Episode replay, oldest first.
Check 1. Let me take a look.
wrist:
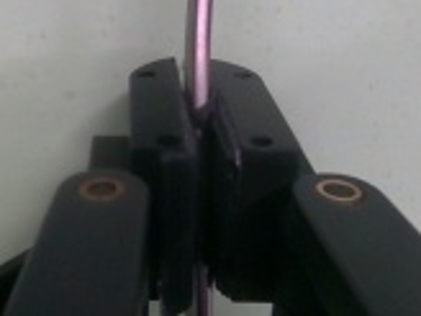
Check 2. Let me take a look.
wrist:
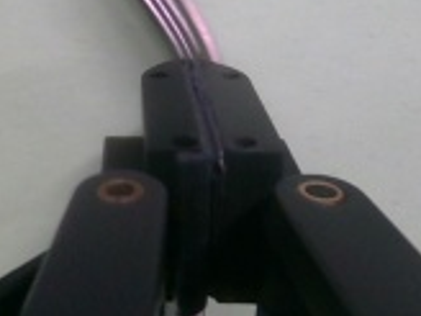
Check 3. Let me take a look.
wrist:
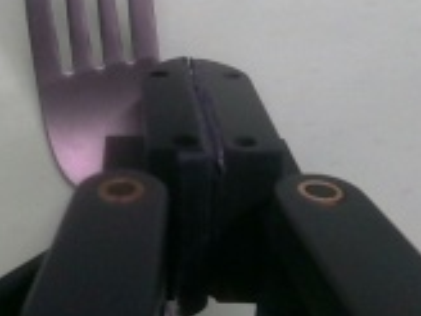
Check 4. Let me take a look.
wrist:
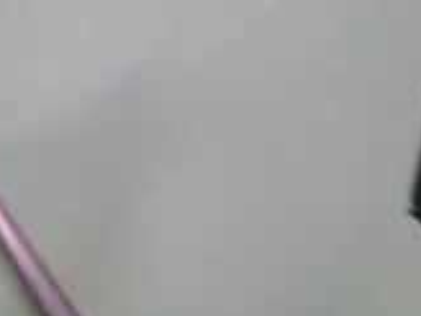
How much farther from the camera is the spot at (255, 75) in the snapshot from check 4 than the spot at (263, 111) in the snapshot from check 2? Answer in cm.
13.1 centimetres.
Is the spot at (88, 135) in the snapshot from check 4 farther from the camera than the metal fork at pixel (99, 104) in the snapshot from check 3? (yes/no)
Yes.
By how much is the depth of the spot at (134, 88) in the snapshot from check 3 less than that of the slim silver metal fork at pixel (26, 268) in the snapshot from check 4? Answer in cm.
6.7 centimetres.
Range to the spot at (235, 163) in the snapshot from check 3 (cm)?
Around 8.0 centimetres.
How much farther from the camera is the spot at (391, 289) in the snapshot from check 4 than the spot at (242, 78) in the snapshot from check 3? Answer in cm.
11.0 centimetres.
